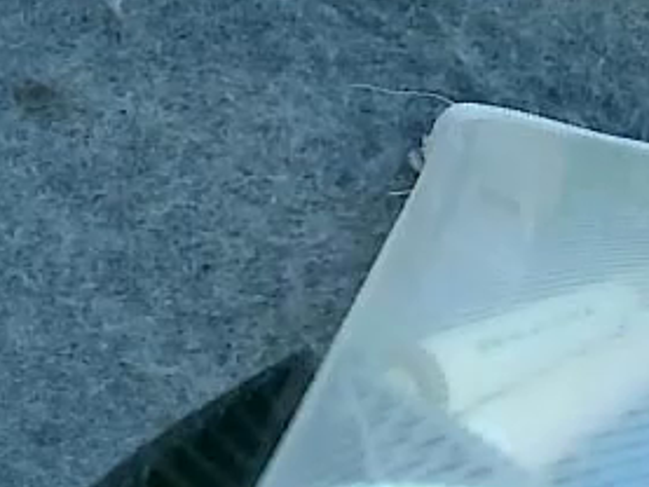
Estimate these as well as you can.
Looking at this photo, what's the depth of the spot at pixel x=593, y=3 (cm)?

The depth is 22.9cm.

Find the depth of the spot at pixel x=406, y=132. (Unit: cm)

It's about 23.1cm away.

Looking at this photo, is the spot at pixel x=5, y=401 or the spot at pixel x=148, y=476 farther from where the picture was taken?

I think the spot at pixel x=5, y=401.

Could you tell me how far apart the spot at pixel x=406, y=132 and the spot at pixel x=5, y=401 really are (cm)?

They're about 10.7cm apart.

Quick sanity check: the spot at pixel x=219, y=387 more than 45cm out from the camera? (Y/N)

N.

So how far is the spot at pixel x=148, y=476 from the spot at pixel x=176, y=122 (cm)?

Roughly 13.7cm.

